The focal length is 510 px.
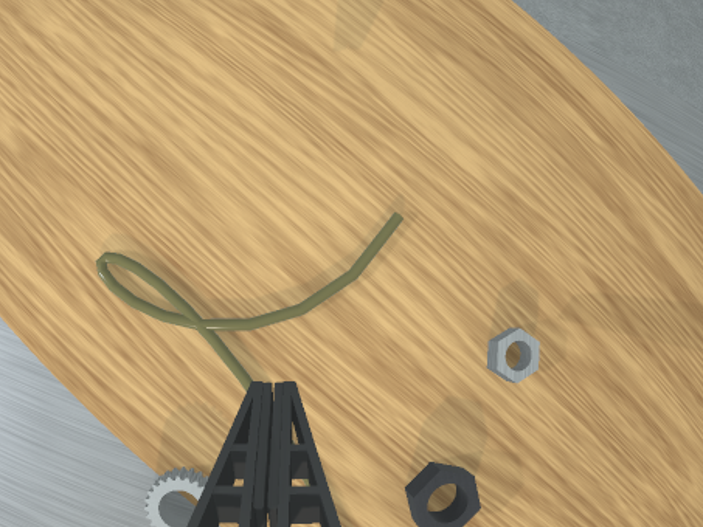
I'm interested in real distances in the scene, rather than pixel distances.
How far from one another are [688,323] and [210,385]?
0.759 feet

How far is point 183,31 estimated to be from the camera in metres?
0.202

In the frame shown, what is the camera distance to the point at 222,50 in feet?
0.667

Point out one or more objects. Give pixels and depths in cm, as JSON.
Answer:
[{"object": "gear", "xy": [162, 509], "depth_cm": 17.1}, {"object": "nut", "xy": [453, 510], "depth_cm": 19.0}]

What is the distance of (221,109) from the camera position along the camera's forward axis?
20.0cm

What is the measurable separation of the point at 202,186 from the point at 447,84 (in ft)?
0.380

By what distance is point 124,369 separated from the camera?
0.182 meters

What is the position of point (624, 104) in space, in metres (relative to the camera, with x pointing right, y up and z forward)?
(0.144, 0.081, 0.234)

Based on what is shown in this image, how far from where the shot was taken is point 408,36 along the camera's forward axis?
8.56 inches

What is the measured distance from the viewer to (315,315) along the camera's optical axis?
0.645ft

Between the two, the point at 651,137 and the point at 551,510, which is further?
the point at 651,137

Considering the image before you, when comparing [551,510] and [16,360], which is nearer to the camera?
[16,360]

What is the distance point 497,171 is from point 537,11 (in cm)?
135.5

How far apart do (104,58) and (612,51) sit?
153.2 centimetres

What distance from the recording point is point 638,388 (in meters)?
0.216

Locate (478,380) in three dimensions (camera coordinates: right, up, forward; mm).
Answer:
(53, -48, 204)

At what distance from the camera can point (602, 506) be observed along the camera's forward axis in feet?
0.680

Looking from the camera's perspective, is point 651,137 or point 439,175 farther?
point 651,137
